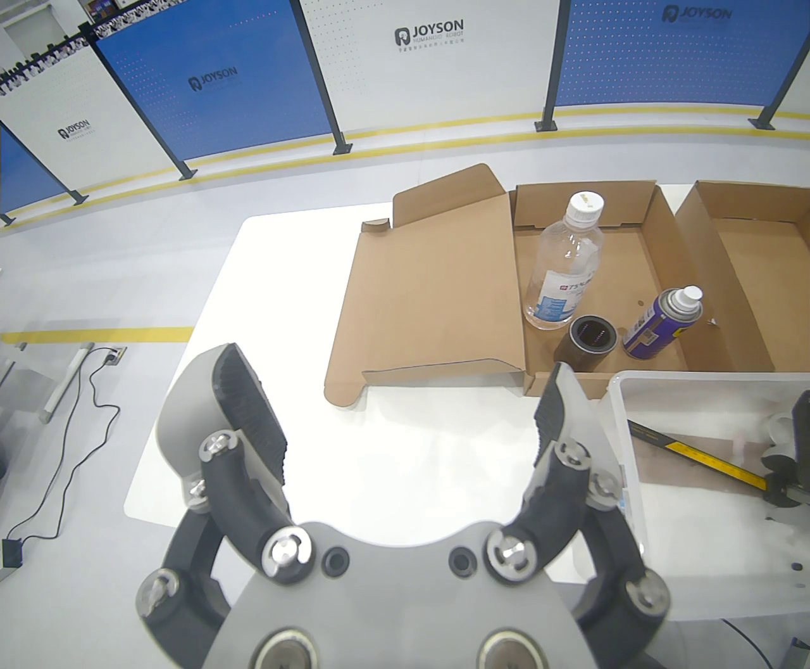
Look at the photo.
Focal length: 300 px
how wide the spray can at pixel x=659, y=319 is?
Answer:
Best guess: 4.6 cm.
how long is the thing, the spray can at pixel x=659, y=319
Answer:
Probably 11.3 cm.
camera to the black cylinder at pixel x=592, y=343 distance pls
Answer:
34.3 cm.
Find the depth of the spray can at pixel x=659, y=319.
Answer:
Depth: 31.3 cm.
